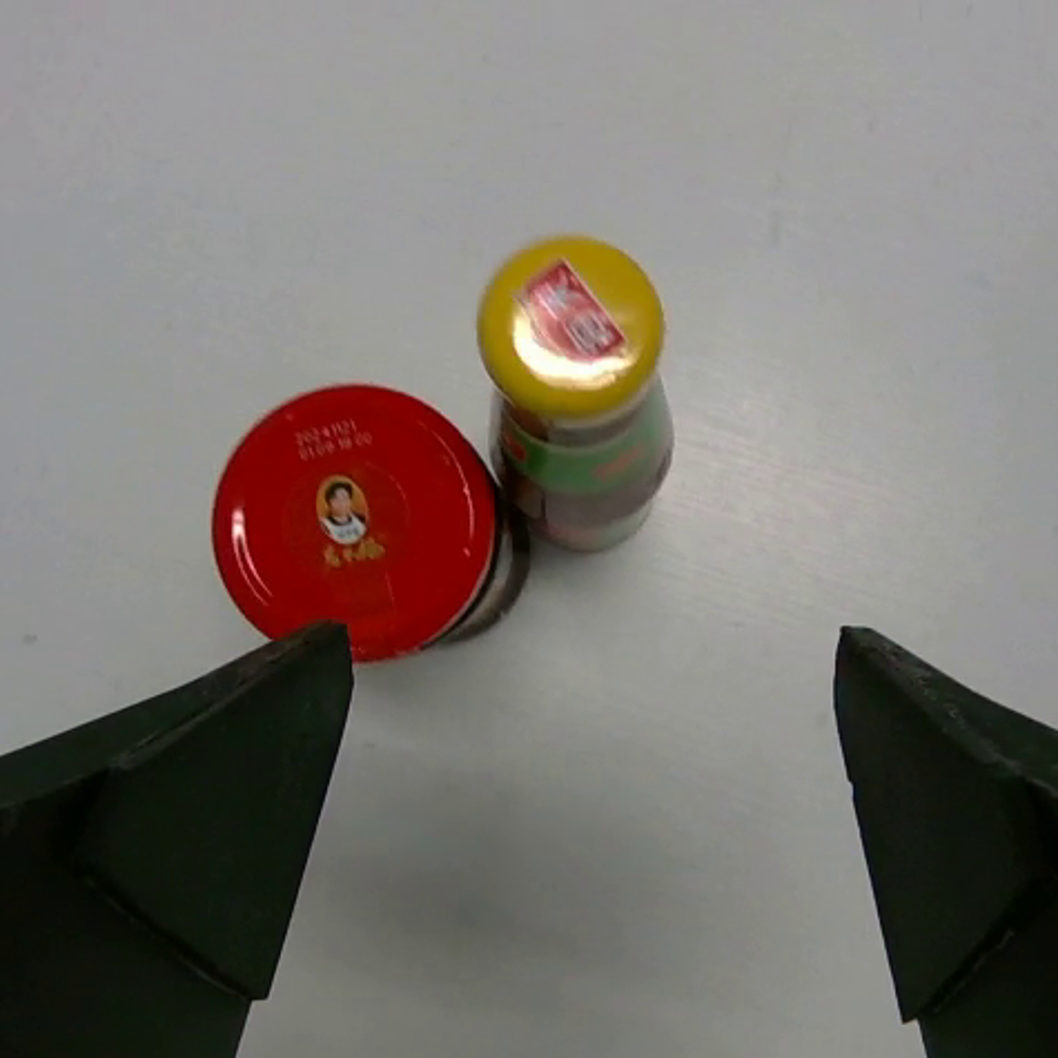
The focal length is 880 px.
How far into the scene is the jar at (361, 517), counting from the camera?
About 0.203 metres
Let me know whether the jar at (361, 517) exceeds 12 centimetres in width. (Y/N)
N
